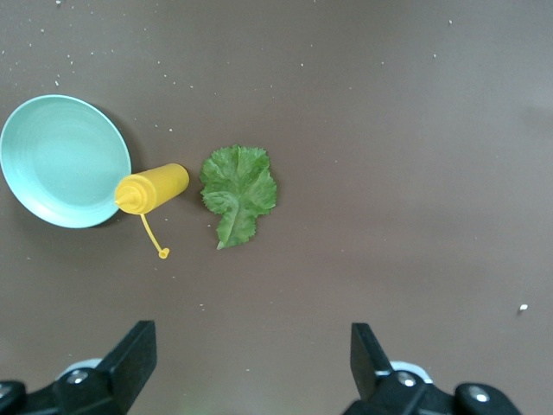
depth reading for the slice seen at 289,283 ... Slice not visible.
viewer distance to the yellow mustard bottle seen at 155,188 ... 15 inches.
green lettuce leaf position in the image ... 238,192
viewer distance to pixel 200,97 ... 19 inches.
